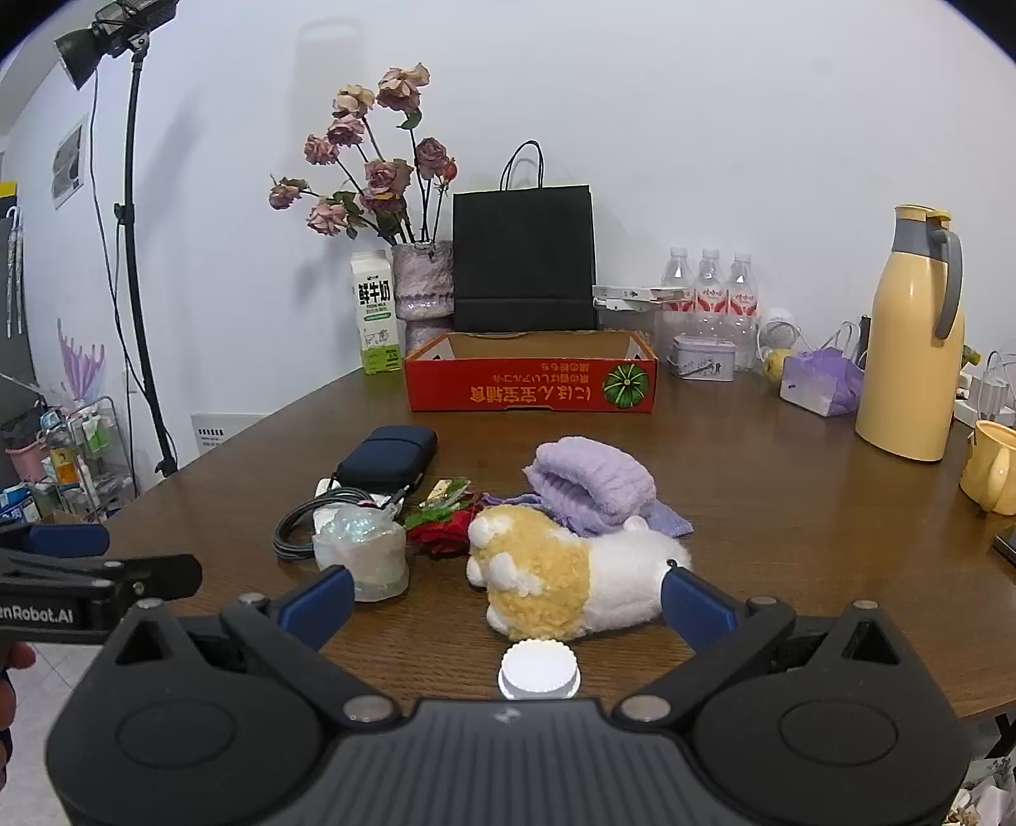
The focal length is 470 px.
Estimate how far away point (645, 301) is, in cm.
71.3
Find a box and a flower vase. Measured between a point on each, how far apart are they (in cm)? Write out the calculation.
Box: at (587, 368), depth ≈ 57.4 cm
Flower vase: at (421, 268), depth ≈ 80.2 cm
Gap in the image plane ≈ 34.8 cm
Depth gap = 80.2 - 57.4 = 22.8 cm
Straight-line distance = √(gap in the image plane² + depth gap²) = √(34.8² + 22.8²) = 41.6 cm
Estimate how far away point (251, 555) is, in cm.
33.4
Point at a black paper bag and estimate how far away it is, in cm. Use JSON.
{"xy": [524, 244], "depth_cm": 75.5}
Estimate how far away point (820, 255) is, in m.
0.70
